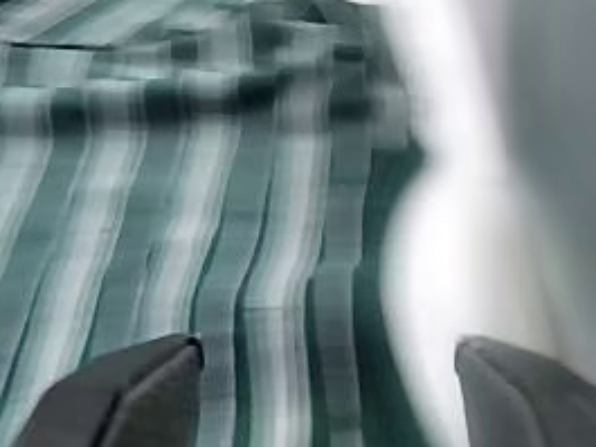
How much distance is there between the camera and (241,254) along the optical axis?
24.4cm

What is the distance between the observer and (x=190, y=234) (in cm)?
25.4

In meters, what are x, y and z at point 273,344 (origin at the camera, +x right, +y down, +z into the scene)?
(-0.008, 0.040, 0.217)

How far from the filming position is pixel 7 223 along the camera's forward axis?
0.866ft

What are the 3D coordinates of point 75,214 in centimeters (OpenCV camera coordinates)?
(-8.6, -0.3, 26.5)

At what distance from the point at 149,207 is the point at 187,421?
0.182 metres

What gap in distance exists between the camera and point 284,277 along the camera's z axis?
0.767 ft

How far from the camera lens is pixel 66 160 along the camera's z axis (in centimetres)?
28.1

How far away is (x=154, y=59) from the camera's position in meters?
0.303

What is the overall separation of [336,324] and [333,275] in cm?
1.9

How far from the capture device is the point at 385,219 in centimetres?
24.1

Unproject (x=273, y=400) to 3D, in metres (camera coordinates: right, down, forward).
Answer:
(-0.008, 0.055, 0.206)

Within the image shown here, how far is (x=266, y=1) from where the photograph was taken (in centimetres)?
31.6

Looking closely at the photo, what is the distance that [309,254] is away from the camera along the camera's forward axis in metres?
0.238

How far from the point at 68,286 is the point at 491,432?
194 mm

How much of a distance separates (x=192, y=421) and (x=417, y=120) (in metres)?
0.193
